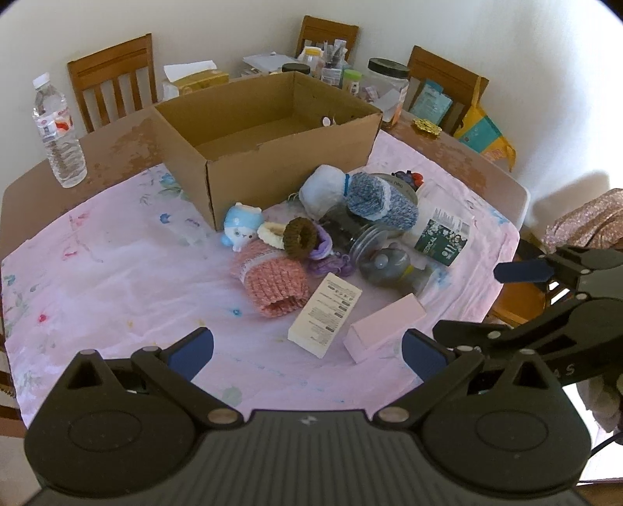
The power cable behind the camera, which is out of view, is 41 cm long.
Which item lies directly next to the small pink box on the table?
A small cream-coloured box with printed text lies next to it.
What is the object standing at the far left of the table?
It is a clear plastic bottle with a white cap.
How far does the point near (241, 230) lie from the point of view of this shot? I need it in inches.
12 inches
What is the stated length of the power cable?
41 cm
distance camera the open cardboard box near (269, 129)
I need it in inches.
20 inches
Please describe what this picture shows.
A robotic gripper faces a table covered with a pale pink cloth, on which small household items lie in front of an open cardboard box, with wooden chairs around the table.
